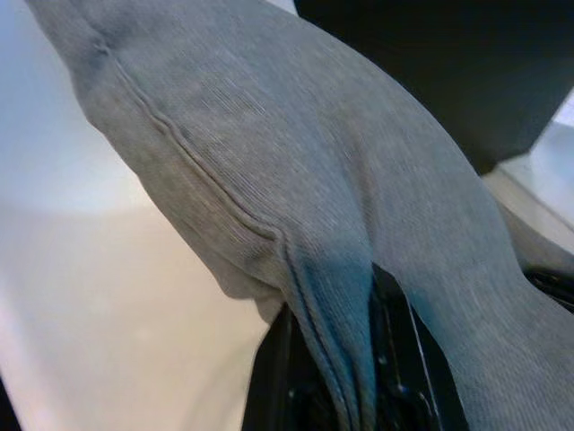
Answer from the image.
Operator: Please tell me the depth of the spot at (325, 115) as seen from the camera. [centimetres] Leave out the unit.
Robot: 12.3
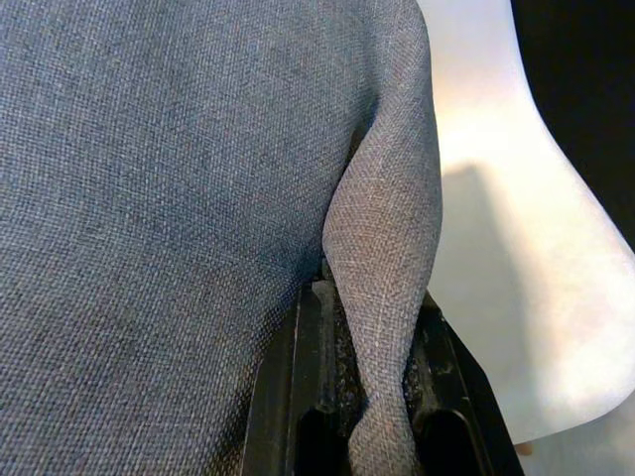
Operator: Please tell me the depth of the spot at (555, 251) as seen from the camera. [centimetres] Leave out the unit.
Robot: 38.0
